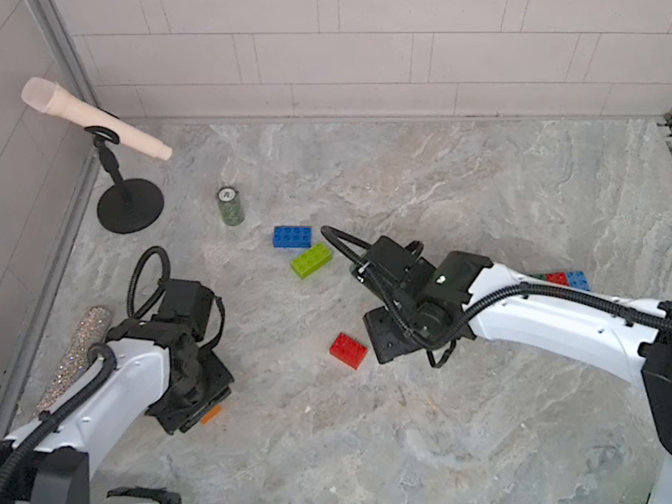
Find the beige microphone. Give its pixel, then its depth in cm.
(47, 95), 84.3 cm
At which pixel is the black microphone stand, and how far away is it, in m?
(130, 206), 1.057 m
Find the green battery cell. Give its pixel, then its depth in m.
(229, 199), 1.011 m
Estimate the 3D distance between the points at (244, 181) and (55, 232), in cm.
34.4
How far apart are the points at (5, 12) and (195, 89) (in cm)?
34.8
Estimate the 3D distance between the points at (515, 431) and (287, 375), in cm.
32.9
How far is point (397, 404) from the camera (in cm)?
86.2
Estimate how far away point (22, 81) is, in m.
0.846
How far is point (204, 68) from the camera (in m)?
1.152
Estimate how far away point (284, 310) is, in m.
0.948
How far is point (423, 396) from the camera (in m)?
0.867
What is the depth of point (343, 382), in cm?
87.8
